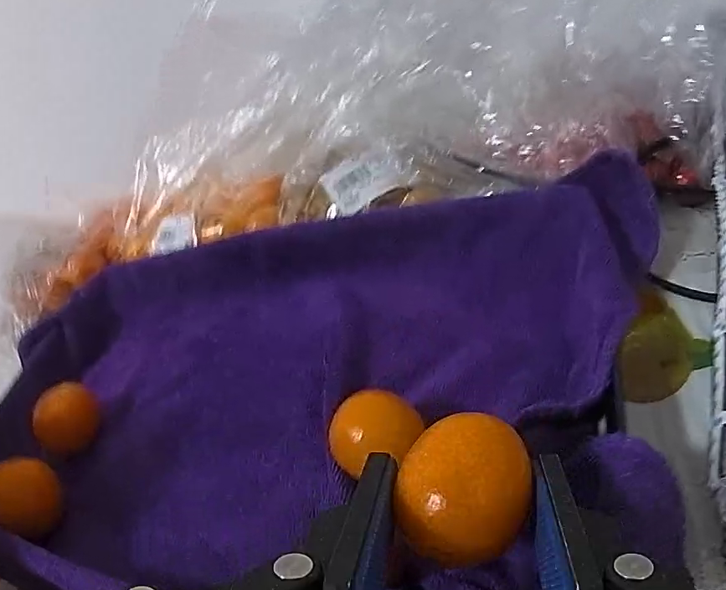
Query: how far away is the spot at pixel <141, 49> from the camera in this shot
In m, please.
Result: 0.412 m.
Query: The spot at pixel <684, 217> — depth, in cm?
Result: 23.9 cm.
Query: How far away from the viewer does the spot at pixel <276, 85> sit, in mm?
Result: 371 mm.
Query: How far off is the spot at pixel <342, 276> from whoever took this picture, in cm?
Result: 27.7 cm.
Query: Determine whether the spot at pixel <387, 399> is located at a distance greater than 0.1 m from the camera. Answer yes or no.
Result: Yes.
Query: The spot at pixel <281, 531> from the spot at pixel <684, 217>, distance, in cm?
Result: 25.1 cm.
